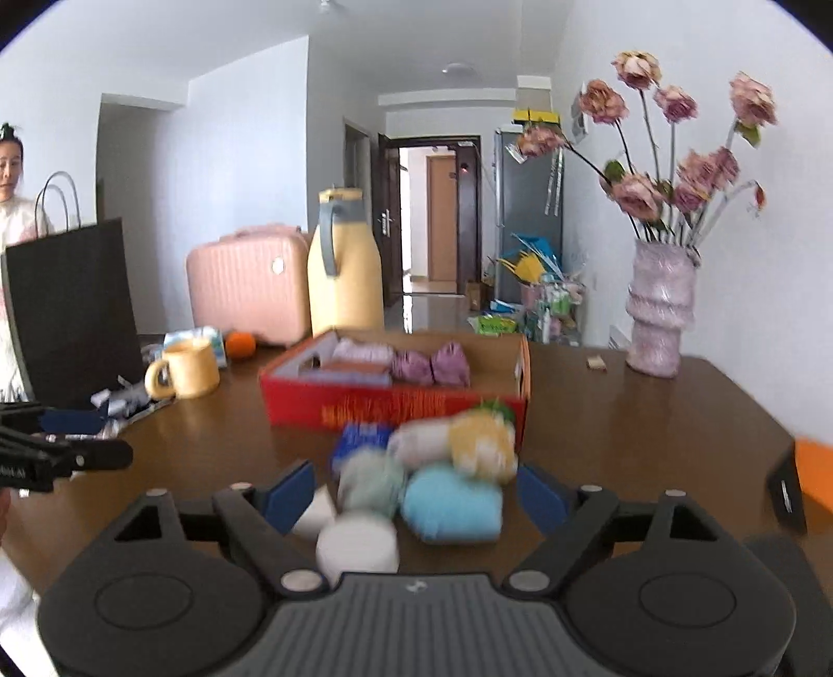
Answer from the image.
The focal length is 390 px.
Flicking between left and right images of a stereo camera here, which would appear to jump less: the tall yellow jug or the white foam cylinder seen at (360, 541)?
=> The tall yellow jug
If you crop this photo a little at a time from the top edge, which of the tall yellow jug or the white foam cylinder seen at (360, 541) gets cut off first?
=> The tall yellow jug
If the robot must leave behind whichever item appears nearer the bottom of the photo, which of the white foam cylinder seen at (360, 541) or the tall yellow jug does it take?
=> The tall yellow jug
